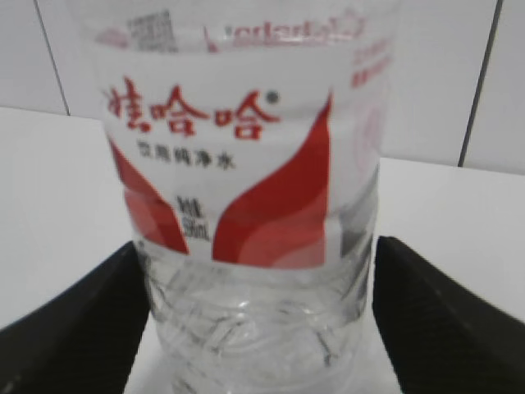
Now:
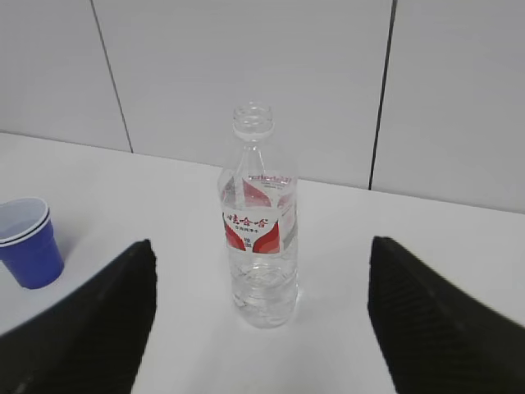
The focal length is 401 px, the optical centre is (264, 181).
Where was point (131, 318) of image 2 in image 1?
on the gripper
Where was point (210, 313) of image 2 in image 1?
out of view
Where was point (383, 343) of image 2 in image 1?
on the gripper
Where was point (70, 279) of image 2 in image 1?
out of view
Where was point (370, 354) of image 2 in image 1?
out of view
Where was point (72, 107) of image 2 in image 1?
out of view
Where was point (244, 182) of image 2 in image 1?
out of view
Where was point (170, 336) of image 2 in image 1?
out of view
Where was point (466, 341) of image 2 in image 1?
on the gripper
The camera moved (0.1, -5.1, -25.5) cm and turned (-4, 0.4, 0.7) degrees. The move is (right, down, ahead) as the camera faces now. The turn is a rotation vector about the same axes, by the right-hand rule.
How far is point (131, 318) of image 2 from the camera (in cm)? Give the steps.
In image 1: it moves with the camera, so can't triangulate
Depth ~ 10.0 cm
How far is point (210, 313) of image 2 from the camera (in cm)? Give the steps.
In image 1: out of view, so can't triangulate
Depth ~ 42.5 cm
